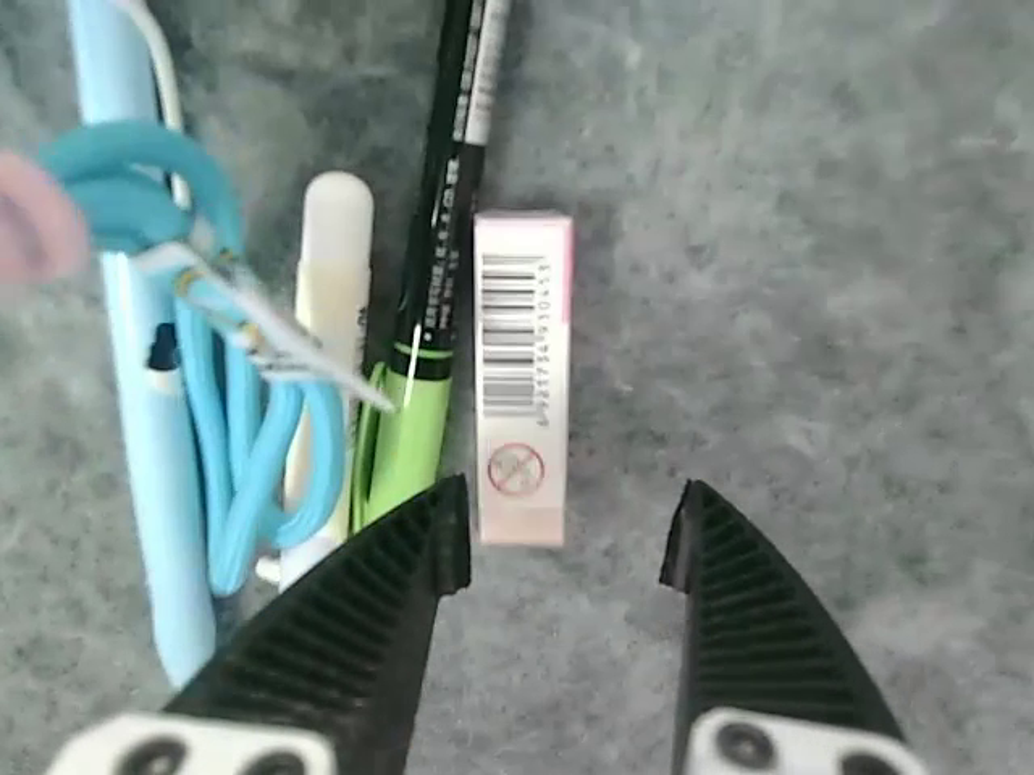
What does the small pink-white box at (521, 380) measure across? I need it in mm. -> I'd say 16mm.
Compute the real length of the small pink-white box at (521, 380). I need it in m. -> Probably 0.06m.
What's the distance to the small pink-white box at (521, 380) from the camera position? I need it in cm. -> About 13cm from the camera.
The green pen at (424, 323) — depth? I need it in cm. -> It's 13cm away.
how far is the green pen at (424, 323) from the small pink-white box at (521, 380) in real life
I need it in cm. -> Estimated: 2cm.
